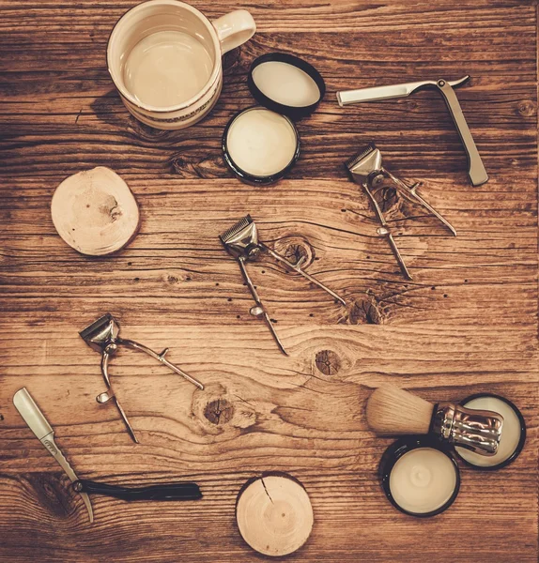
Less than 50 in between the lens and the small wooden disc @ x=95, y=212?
Yes.
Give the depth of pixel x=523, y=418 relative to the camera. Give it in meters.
Close to 0.768 m.
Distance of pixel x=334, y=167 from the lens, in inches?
It's roughly 30.8 in from the lens.
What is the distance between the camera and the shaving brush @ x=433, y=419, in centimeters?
The camera is 74.6 cm from the shaving brush @ x=433, y=419.
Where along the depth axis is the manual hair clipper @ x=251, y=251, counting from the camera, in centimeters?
The depth is 76.0 cm.
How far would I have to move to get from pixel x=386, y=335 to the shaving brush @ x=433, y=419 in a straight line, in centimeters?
Looks like 9.0 cm.
